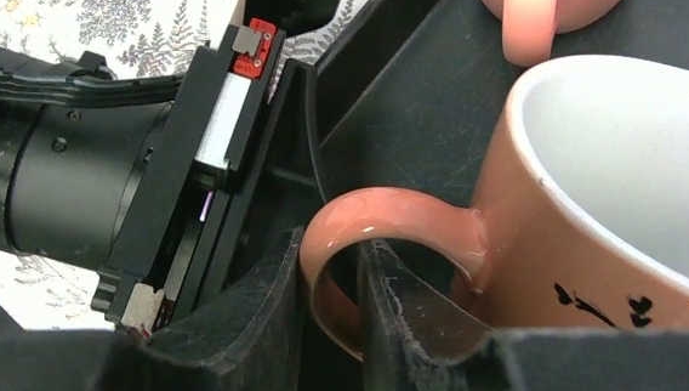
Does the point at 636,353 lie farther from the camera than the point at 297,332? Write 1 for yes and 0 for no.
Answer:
0
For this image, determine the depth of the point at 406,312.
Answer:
3.4 inches
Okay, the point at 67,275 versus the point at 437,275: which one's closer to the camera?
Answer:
the point at 437,275
